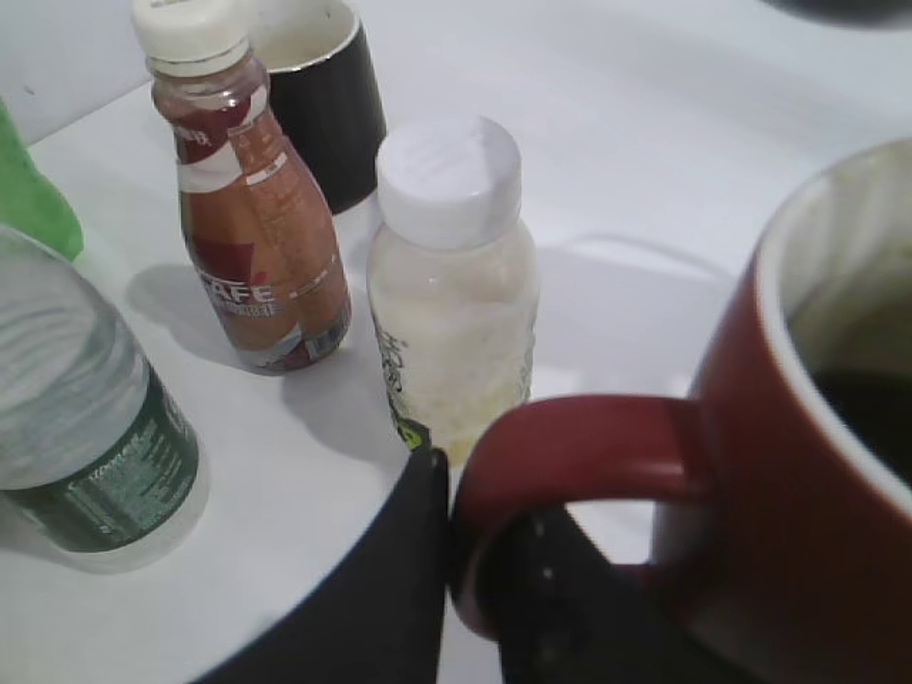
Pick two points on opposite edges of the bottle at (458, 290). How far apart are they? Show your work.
Physical span ~ 5.1 cm
Opposite edges: (371, 302), (538, 280)
Apparent span = sqrt((538 - 371)**2 + (302 - 280)**2) = 168 px
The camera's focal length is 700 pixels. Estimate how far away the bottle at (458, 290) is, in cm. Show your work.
Depth = focal length * physical span / apparent span = 700 * 5.1 / 168 = 21.2 cm
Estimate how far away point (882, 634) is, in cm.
6.9
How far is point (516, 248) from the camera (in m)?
0.202
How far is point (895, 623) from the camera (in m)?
0.067
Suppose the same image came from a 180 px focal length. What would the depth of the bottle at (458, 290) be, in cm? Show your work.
Depth = focal length * physical span / apparent span = 180 * 5.1 / 168 = 5.5 cm
